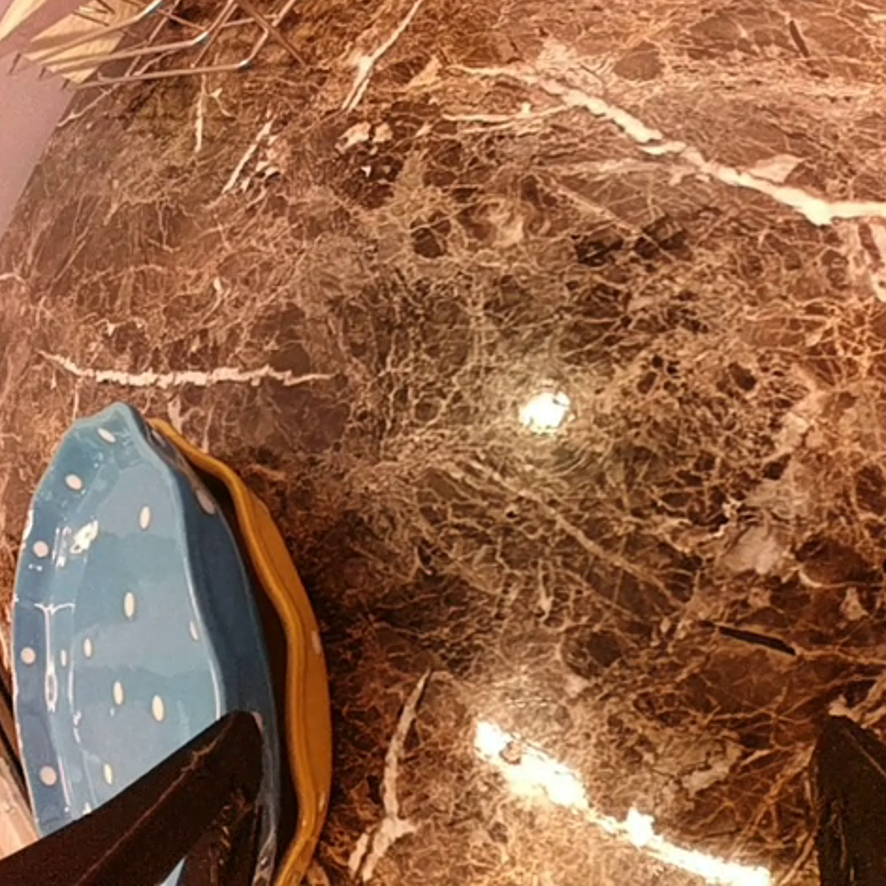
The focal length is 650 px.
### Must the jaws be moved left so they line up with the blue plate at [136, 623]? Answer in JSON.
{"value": true}

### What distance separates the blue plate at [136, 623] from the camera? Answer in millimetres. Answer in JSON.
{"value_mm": 168}

